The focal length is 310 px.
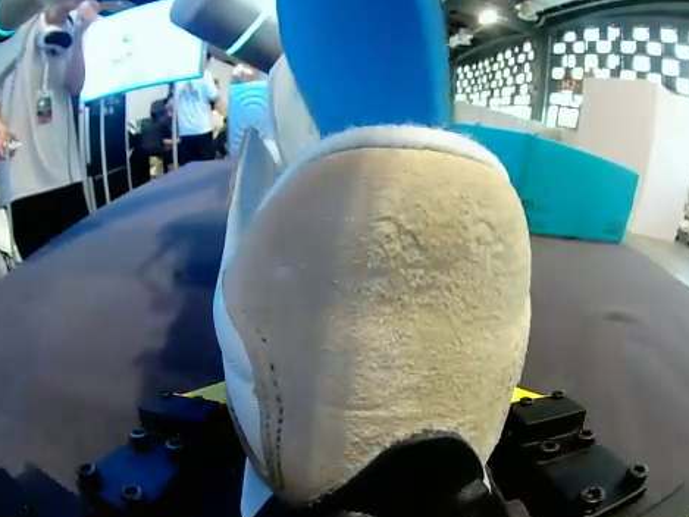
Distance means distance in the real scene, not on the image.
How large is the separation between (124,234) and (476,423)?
1.315 feet

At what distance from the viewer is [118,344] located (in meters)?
0.152

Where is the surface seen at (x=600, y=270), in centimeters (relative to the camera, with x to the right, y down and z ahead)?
(31.3, 1.3, 28.5)

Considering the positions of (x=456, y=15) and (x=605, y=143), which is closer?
(x=605, y=143)

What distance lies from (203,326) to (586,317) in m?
0.295

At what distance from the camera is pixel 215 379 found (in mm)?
141

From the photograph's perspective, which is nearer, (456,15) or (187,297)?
(187,297)

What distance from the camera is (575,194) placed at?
356mm

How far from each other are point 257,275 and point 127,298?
20.8 centimetres

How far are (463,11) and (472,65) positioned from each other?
1559mm

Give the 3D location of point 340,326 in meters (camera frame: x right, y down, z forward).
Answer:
(-0.001, 0.012, 0.052)

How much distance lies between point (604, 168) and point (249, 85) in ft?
10.338

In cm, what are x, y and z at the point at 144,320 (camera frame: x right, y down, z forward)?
(-13.7, 4.1, 17.6)

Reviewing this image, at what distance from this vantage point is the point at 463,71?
647.7 cm

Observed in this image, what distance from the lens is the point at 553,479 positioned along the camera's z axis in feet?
0.139

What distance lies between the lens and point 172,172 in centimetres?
68.8

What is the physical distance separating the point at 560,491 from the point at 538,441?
23mm

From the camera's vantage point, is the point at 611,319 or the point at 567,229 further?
the point at 567,229

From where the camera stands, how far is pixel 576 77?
4.054 meters

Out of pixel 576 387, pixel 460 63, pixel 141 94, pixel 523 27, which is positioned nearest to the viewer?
pixel 576 387

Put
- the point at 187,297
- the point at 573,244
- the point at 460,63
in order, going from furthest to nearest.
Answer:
1. the point at 460,63
2. the point at 573,244
3. the point at 187,297

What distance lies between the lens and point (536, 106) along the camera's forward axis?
521.0 cm

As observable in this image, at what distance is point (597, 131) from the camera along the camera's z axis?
3822 millimetres
